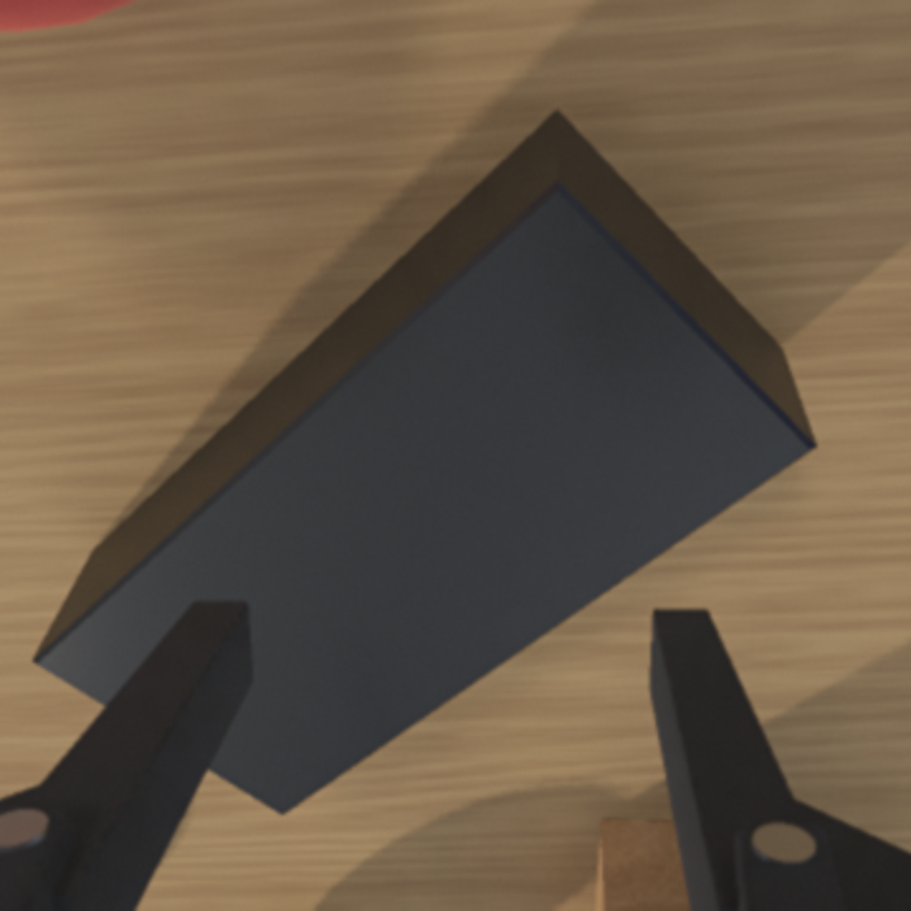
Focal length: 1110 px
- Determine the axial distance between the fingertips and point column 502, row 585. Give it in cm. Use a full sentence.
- The forward distance from the fingertips along the approach axis to point column 502, row 585 is 4 cm.
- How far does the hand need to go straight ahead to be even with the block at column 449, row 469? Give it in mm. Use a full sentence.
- The gripper's remaining advance to be level with the block at column 449, row 469 is 33 mm.
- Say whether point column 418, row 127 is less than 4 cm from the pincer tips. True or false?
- false
